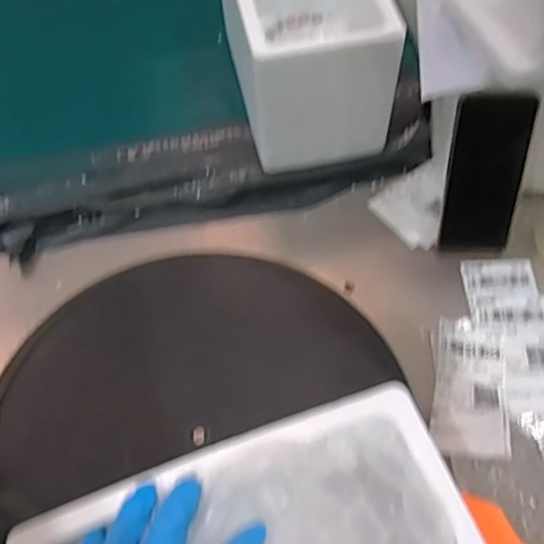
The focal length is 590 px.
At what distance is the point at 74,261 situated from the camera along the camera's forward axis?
65.0cm

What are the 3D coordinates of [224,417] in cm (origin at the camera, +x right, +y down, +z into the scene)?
(-4.3, 13.4, 52.9)

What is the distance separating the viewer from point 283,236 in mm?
656

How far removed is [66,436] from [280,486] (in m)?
0.264

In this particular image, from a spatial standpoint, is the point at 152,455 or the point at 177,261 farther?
the point at 177,261

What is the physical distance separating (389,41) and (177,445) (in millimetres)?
420

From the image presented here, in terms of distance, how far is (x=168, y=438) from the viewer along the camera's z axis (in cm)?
51.8

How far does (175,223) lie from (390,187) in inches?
9.80

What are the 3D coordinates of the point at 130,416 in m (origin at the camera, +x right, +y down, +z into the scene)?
(-0.129, 0.133, 0.534)

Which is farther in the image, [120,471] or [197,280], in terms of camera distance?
[197,280]

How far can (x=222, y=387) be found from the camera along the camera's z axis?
0.549 meters

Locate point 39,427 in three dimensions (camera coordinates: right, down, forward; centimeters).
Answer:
(-20.9, 14.1, 52.9)

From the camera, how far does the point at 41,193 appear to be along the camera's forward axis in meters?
0.664

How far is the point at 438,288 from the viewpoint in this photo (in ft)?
2.018

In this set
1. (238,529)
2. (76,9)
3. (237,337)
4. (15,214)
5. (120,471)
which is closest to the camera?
(238,529)

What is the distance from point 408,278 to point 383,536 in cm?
33.5

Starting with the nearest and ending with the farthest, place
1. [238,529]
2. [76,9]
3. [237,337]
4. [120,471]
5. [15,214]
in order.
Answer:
[238,529], [120,471], [237,337], [15,214], [76,9]

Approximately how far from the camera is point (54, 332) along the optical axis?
0.600 meters

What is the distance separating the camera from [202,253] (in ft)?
2.123

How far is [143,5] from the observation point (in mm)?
885

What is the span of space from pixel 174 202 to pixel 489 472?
16.86 inches

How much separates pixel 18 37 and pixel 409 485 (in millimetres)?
794

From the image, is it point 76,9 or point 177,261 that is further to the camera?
point 76,9
